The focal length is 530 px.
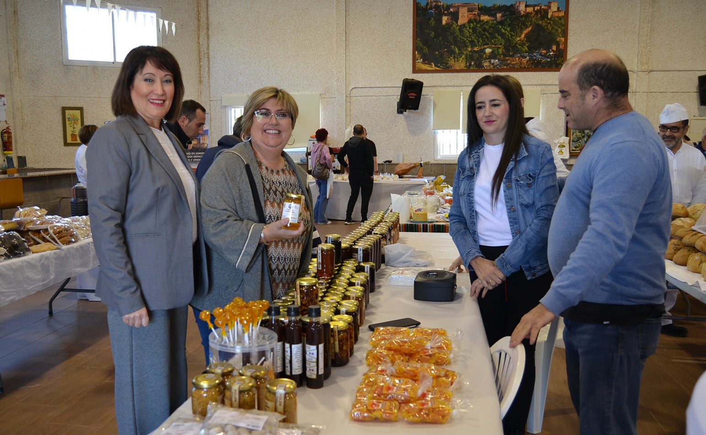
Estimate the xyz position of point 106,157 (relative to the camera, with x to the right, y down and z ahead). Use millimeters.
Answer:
(-802, -197, 1734)

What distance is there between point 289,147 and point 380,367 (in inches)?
444

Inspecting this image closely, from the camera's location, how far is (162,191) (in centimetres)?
182

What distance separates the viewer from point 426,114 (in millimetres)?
12125

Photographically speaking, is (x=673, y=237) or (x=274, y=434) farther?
(x=673, y=237)

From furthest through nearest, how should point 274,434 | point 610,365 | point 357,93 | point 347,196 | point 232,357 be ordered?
1. point 357,93
2. point 347,196
3. point 610,365
4. point 232,357
5. point 274,434

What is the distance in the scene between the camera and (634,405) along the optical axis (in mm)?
1664

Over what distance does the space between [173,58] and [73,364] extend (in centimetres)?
258

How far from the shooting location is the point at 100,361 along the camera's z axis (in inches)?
143

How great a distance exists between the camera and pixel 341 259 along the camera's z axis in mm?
2438

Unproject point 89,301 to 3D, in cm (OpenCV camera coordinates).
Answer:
(-249, 79, 504)

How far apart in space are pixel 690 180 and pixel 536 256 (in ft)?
10.1

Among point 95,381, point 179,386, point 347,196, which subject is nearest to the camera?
point 179,386

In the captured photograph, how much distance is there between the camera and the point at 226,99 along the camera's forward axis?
12484 millimetres

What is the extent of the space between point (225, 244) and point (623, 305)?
135 cm

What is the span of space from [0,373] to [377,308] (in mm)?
2783

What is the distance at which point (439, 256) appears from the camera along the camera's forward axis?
10.3 ft

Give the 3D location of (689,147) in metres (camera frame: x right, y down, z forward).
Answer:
(2.93, -0.61, 4.62)

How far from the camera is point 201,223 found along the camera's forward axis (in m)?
2.02

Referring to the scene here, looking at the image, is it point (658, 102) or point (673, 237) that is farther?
point (658, 102)

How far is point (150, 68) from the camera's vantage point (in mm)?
1894

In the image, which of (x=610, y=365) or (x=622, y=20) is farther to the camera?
(x=622, y=20)

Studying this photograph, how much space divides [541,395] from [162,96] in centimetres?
221
